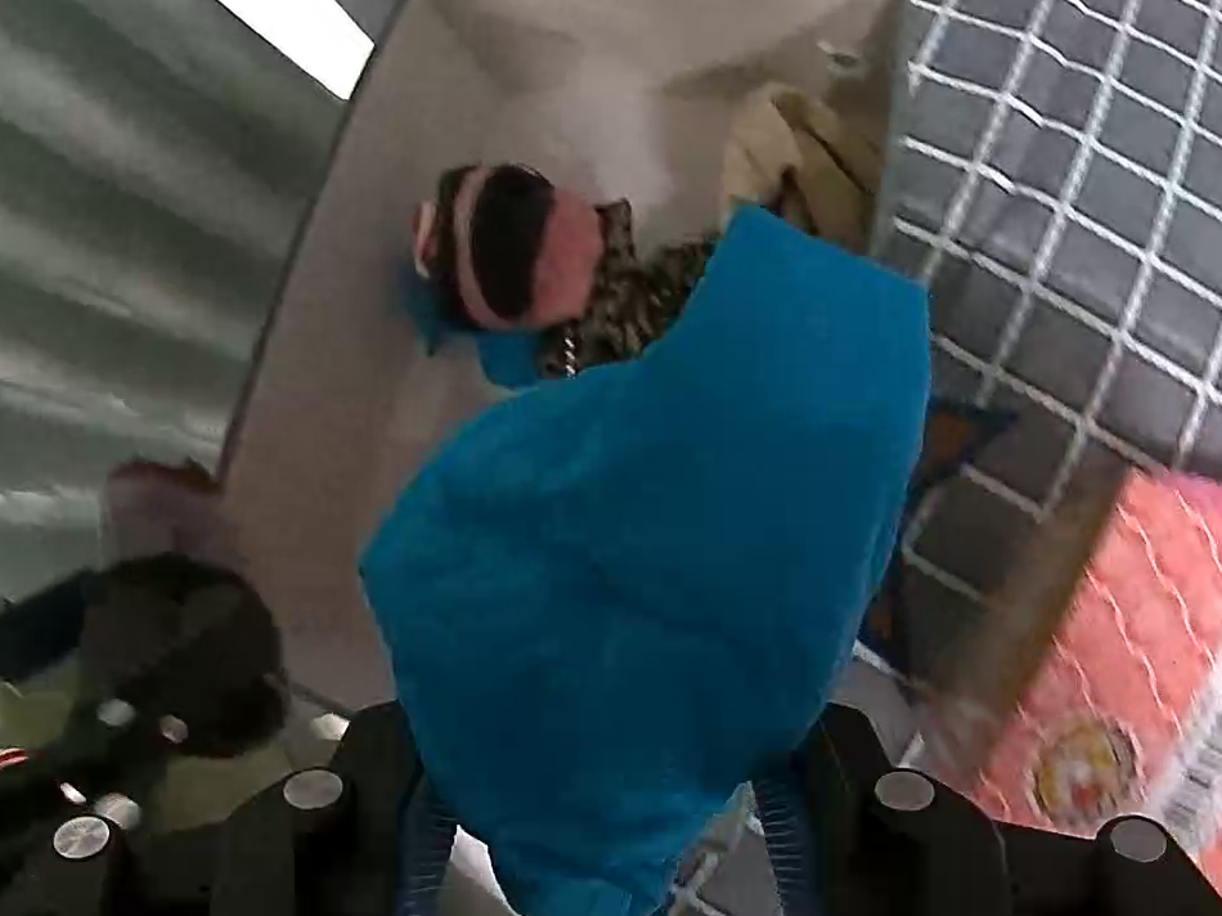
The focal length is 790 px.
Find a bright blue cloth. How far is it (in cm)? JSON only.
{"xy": [618, 592], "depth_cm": 8.3}
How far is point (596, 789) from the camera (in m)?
0.082
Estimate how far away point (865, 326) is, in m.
0.093
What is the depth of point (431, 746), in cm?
8.5
